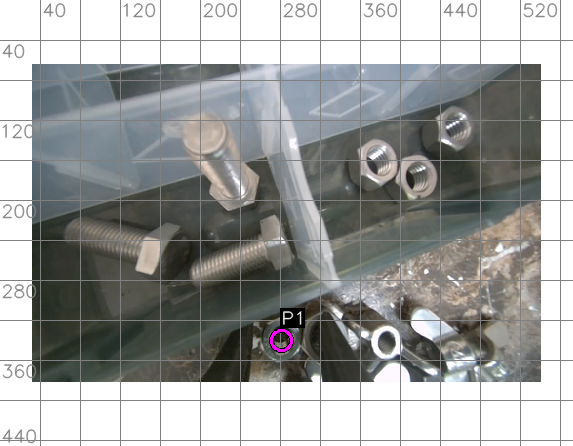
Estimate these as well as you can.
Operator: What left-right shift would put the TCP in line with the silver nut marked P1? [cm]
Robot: Left by 0.1 cm.
